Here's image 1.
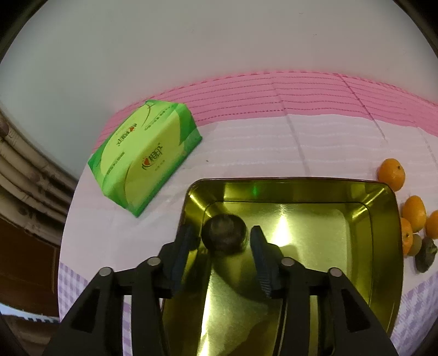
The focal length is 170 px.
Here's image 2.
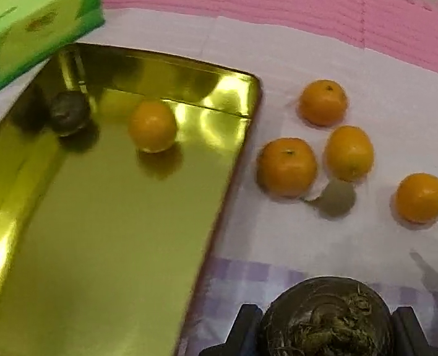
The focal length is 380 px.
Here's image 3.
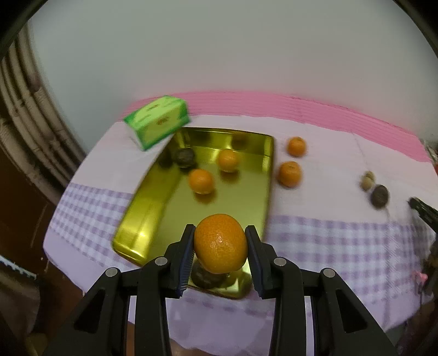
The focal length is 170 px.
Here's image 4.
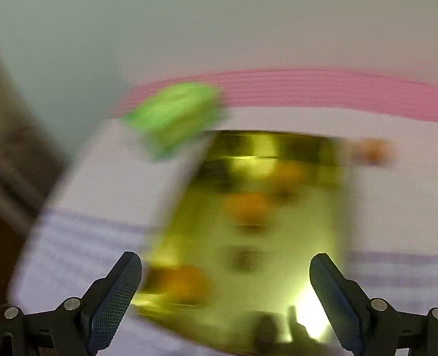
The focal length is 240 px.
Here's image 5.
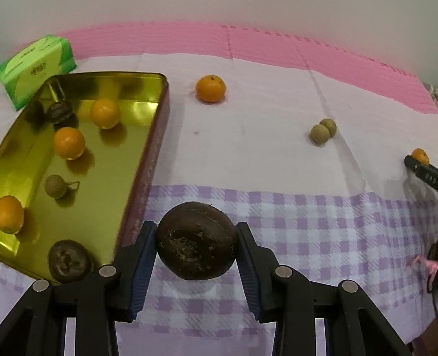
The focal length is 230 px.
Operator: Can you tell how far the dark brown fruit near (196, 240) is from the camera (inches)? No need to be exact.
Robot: 4 inches
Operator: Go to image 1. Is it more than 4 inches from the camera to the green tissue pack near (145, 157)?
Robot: yes
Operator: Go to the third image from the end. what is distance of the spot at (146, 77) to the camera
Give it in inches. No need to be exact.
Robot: 18 inches
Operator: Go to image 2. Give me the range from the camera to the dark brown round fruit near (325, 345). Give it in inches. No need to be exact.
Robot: 4 inches
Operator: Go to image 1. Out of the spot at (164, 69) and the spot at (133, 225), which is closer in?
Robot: the spot at (133, 225)
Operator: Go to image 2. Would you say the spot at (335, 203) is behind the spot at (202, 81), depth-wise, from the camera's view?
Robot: no
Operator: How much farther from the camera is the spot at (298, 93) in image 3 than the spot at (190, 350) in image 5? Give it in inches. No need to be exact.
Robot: 11 inches
